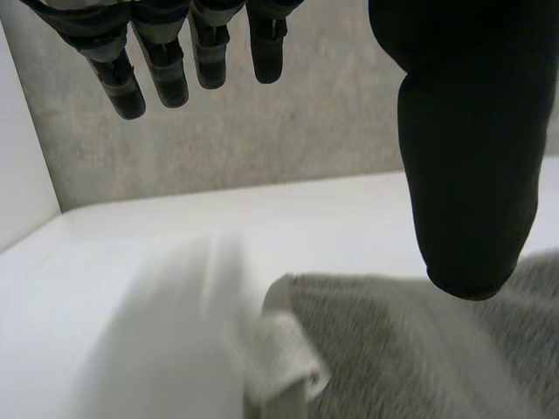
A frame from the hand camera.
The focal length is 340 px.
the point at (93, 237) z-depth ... 0.38 meters
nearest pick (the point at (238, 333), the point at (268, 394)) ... The point at (268, 394)
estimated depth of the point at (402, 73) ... 0.50 meters
